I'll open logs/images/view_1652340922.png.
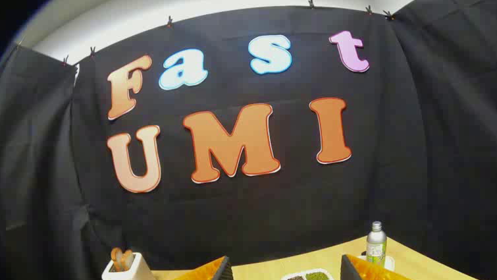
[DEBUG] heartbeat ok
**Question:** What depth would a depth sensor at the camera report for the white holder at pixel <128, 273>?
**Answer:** approx. 42.7 cm

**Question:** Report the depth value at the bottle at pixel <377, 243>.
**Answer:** approx. 42.8 cm

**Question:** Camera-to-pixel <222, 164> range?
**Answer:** approx. 82.8 cm

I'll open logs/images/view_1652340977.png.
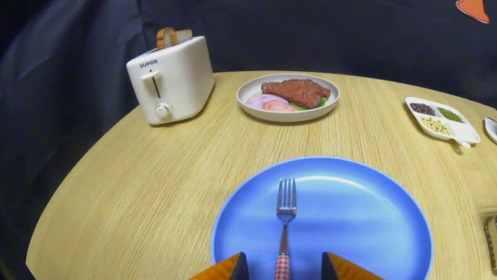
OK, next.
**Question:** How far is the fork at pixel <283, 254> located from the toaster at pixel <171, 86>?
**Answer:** approx. 34.1 cm

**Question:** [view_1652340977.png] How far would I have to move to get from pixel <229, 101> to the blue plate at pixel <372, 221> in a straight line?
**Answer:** approx. 38.2 cm

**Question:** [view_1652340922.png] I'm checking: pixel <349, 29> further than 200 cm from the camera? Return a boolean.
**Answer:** false

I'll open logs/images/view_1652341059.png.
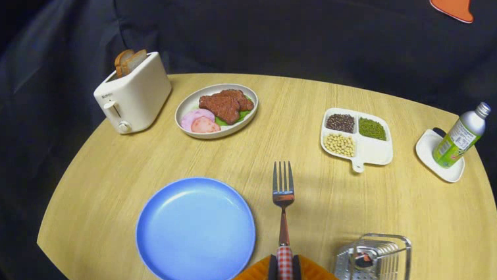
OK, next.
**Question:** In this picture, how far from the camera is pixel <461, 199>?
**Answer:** approx. 26.3 cm

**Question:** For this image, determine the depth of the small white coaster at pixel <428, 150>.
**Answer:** approx. 35.7 cm

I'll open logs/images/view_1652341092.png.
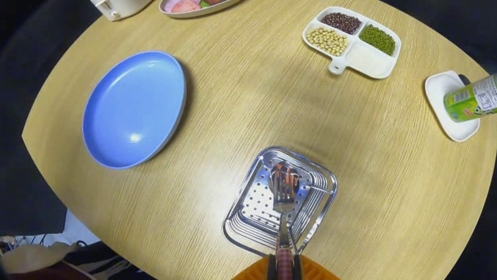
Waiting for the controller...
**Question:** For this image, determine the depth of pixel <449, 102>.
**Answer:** approx. 23.1 cm

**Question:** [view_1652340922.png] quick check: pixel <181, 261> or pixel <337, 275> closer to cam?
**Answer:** pixel <337, 275>

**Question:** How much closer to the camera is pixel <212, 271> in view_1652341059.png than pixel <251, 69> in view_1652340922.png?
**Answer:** 61.6 cm

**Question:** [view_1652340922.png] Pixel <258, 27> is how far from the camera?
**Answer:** approx. 89.5 cm

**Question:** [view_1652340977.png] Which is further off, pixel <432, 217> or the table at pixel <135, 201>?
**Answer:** the table at pixel <135, 201>

